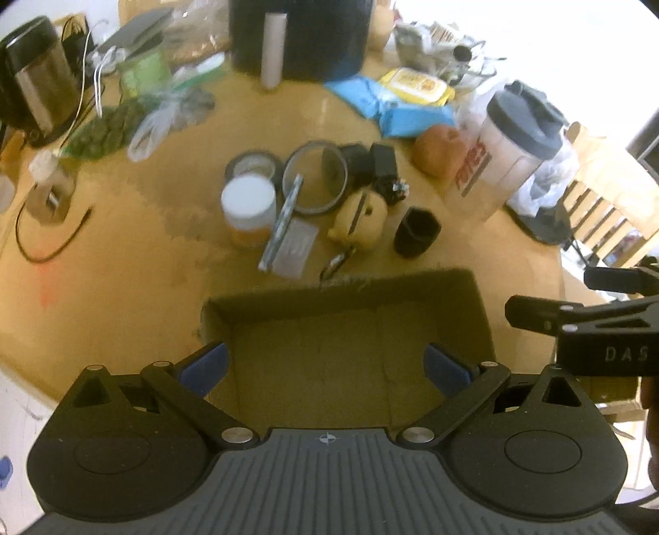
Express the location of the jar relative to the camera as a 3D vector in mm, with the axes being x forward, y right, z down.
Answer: (275, -72, -60)
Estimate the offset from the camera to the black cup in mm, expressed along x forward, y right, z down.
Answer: (333, 97, -47)
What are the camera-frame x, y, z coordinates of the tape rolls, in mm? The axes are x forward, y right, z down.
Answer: (374, -14, -115)
